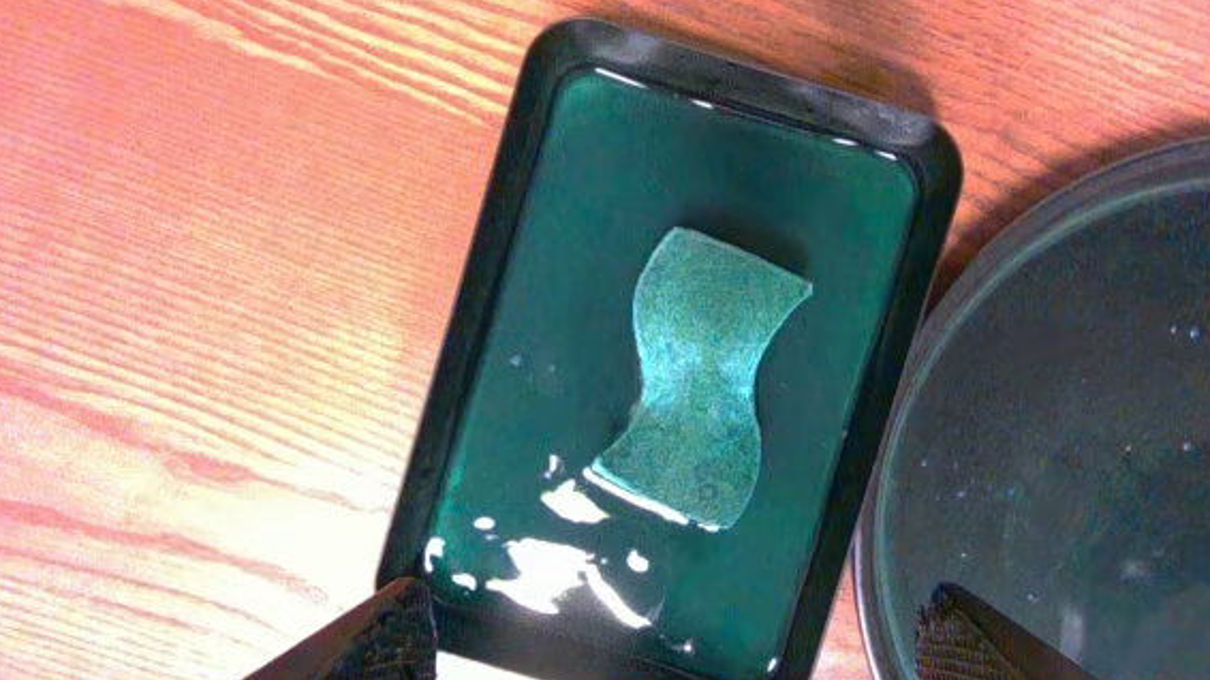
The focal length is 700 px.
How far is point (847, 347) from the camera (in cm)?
32.1
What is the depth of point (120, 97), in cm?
32.6
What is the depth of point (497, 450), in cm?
32.3
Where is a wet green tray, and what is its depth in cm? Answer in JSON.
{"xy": [479, 308], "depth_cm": 31.1}
